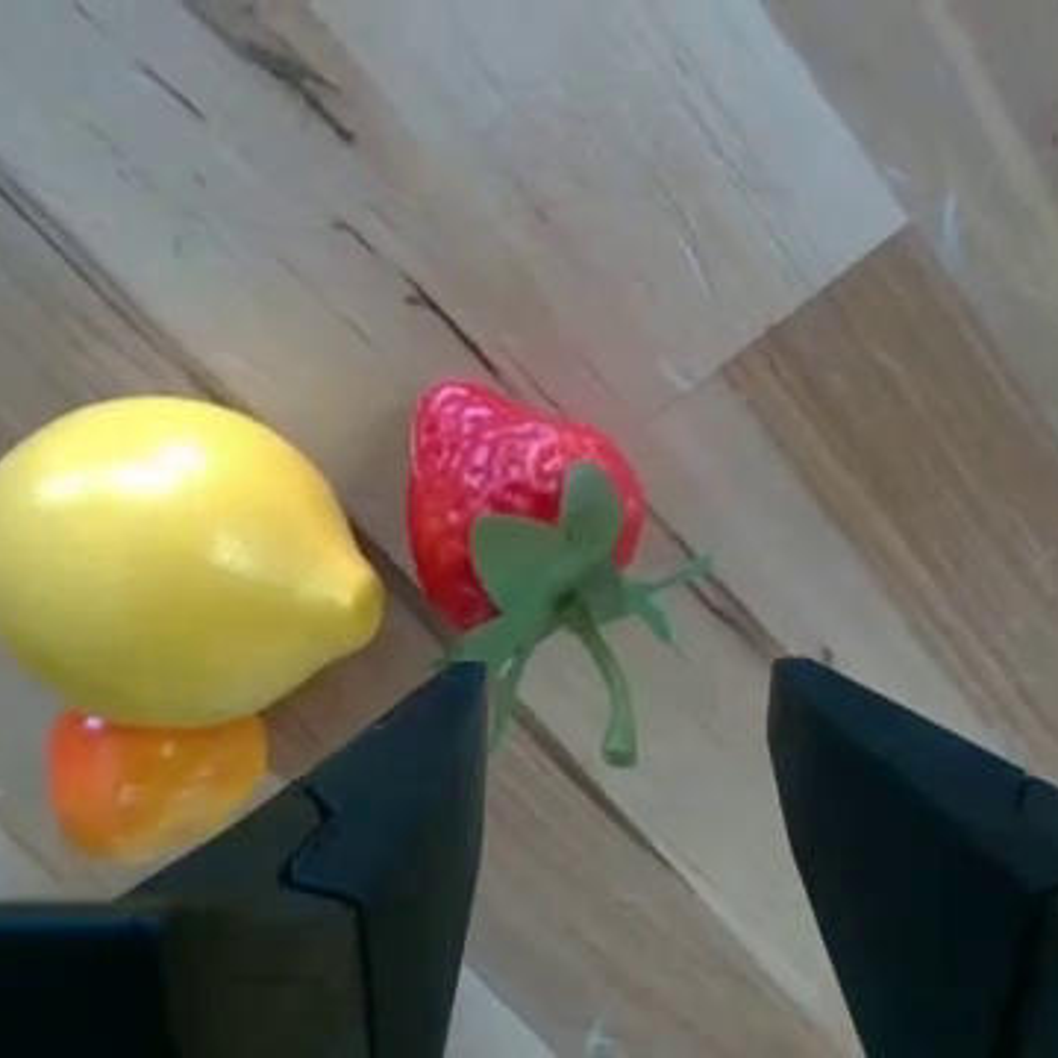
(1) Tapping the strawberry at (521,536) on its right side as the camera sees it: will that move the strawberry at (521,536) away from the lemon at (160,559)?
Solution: no
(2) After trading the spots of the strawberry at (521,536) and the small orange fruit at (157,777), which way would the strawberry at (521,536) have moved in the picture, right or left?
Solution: left
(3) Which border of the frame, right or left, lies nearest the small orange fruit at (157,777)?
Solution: left
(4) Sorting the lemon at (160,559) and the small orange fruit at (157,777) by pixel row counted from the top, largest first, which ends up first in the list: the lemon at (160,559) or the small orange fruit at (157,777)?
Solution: the small orange fruit
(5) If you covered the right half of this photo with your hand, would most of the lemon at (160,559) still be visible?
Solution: yes
